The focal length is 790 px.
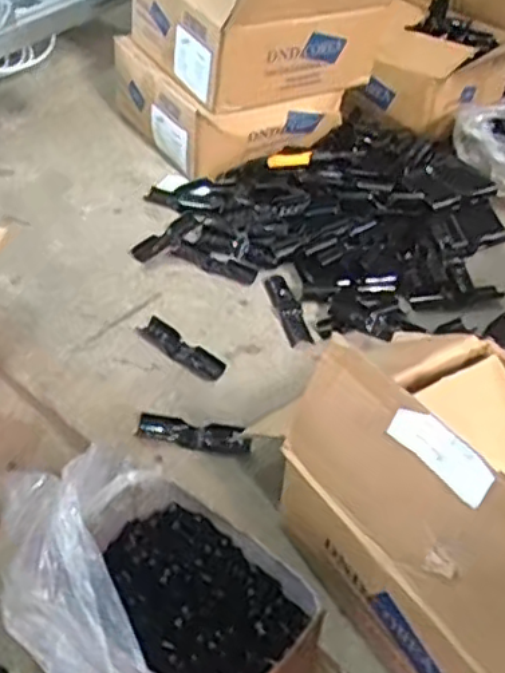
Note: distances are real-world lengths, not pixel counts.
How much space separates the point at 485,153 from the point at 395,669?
81.4 cm

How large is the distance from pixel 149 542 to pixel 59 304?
0.408 metres

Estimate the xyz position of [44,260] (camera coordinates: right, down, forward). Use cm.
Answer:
(-27.7, -10.2, 106.4)

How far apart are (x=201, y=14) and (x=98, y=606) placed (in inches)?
32.06

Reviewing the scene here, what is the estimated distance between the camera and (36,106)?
53.63 inches

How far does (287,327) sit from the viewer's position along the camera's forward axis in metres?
1.035

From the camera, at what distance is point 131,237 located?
1.134m

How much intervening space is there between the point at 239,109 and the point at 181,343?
1.297 ft

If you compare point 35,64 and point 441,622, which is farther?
point 35,64

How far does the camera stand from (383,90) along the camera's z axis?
1321mm

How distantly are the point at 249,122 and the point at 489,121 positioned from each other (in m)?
0.383

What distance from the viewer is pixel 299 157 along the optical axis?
121.7cm

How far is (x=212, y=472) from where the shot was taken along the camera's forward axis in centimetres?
88.3

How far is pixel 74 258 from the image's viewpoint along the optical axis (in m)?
1.099

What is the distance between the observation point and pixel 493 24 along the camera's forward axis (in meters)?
1.472

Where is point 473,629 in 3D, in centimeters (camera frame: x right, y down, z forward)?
(16.8, 22.2, 60.1)

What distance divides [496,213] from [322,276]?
0.337 meters

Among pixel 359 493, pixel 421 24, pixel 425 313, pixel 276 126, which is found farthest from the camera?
pixel 421 24

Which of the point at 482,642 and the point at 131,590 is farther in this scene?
the point at 131,590

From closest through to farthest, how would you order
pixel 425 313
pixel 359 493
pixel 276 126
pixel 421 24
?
pixel 359 493 < pixel 425 313 < pixel 276 126 < pixel 421 24

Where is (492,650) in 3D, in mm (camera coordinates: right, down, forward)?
(179, 235, 592)

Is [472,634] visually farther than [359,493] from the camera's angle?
No

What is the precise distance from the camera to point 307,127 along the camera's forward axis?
1282mm
